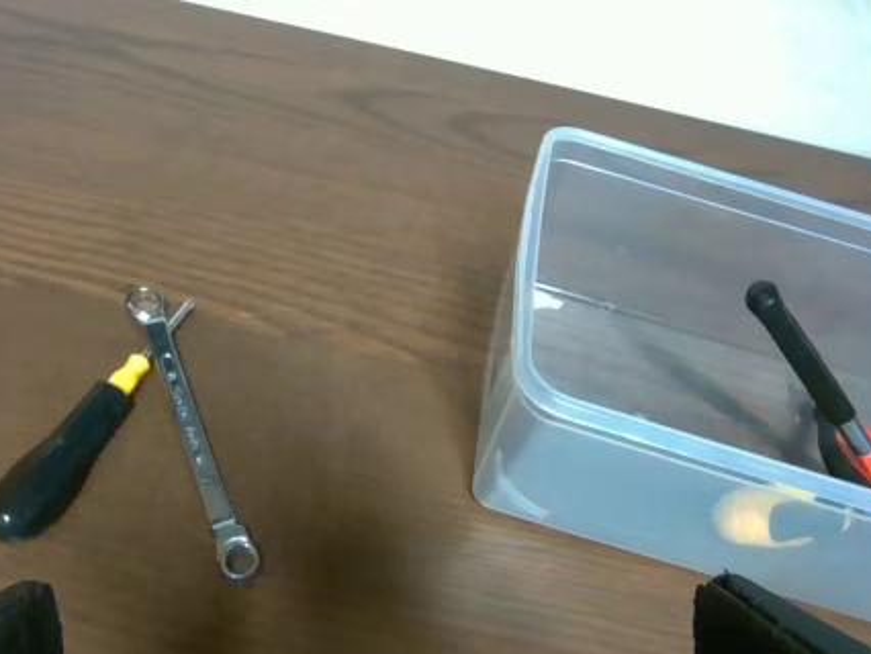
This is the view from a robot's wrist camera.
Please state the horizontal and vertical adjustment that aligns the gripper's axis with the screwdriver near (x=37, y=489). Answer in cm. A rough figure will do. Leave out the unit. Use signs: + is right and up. -13, -8
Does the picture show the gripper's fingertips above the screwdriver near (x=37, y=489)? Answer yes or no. No.
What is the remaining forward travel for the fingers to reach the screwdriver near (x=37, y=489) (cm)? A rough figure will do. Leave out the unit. 14
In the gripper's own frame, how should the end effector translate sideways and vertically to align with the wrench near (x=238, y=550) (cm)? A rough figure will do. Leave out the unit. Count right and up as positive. -6, -12
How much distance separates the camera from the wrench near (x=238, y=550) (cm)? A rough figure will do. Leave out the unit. 27
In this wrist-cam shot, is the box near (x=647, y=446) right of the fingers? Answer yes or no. Yes.
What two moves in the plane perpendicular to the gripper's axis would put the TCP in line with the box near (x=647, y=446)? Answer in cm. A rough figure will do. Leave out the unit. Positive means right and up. 9, -5
